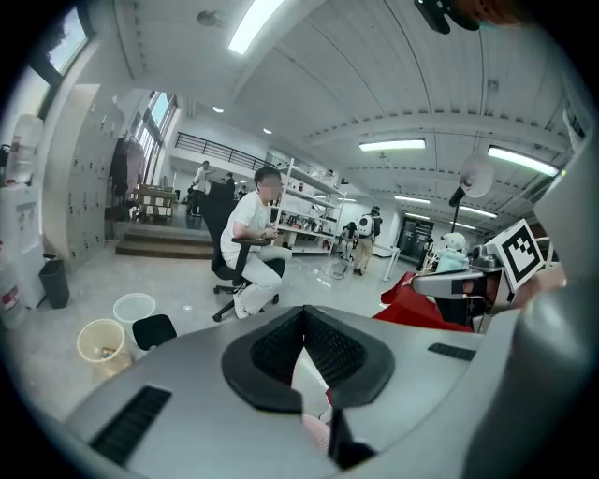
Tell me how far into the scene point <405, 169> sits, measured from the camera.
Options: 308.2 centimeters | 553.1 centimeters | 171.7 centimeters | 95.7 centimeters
308.2 centimeters
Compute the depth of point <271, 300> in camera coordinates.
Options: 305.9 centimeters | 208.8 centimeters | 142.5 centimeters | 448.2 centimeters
142.5 centimeters
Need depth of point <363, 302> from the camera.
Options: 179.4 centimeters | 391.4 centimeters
179.4 centimeters
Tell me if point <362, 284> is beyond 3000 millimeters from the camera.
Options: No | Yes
No
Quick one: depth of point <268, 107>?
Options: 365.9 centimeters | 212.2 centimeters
212.2 centimeters
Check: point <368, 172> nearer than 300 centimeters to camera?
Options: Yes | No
No
